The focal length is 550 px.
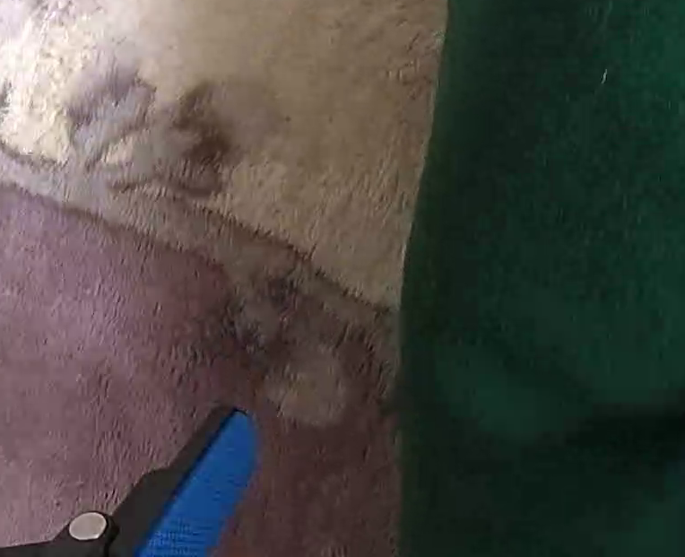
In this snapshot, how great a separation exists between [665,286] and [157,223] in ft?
0.581

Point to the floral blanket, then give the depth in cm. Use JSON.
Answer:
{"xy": [123, 2], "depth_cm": 20.9}

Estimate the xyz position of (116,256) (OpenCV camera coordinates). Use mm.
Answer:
(-92, -8, 208)

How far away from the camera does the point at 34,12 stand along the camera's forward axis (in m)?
0.221

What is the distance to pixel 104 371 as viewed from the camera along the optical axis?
8.28 inches

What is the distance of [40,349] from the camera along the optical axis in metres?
0.217

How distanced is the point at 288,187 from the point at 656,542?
15.9cm

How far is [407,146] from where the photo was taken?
0.185 metres

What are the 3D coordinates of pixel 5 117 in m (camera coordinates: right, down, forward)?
(-0.168, -0.072, 0.222)

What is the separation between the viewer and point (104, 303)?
0.688ft

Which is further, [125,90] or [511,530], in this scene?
[125,90]

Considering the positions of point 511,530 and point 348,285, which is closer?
point 511,530

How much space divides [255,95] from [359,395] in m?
0.115

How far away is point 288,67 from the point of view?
0.193m

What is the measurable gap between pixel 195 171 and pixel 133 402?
0.094m

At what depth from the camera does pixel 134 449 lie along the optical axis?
208 millimetres

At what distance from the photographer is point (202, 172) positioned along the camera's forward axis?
20.0cm

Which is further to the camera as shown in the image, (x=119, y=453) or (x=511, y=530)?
(x=119, y=453)
